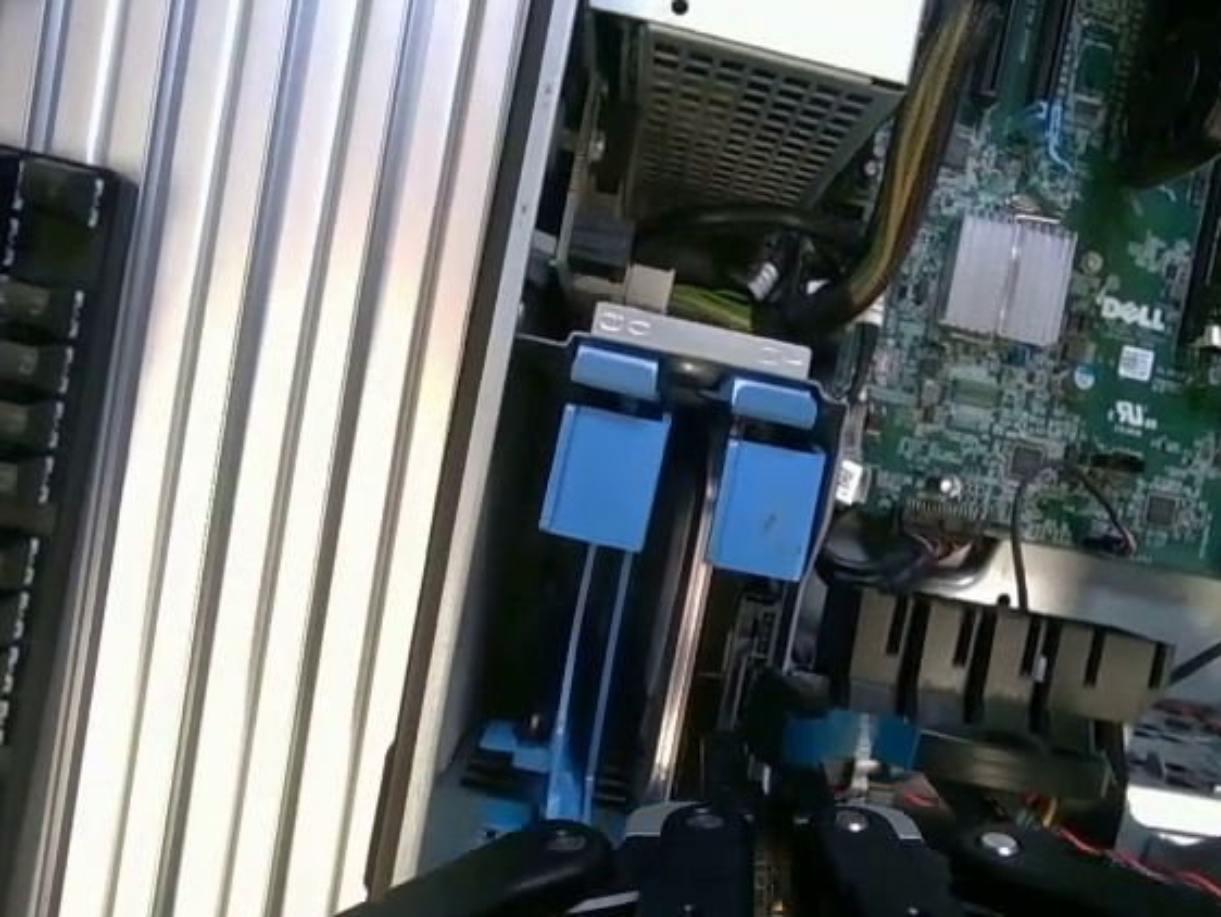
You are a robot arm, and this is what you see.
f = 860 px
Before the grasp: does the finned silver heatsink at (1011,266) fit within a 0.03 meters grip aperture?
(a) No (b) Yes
a
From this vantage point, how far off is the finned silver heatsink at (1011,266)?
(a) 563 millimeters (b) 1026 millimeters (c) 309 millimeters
c
